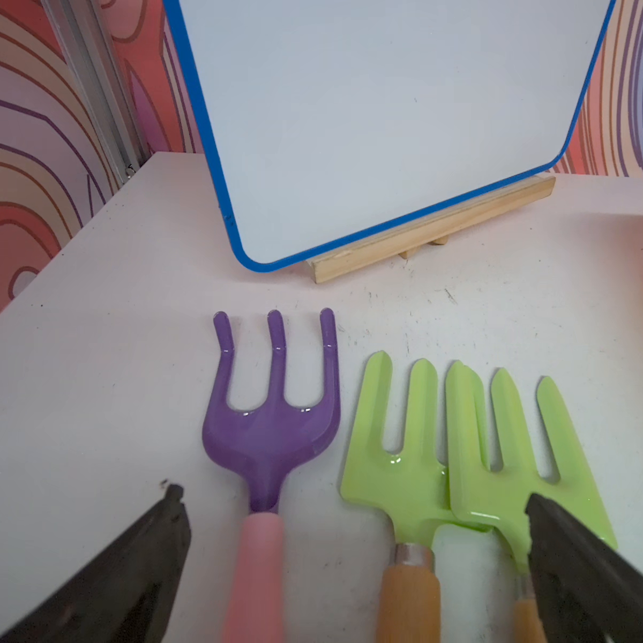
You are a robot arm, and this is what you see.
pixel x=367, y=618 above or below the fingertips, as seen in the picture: Below.
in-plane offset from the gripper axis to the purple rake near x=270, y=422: Left 4 centimetres / down 4 centimetres.
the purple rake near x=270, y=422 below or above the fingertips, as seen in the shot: Above.
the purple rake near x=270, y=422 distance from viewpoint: 19 centimetres.
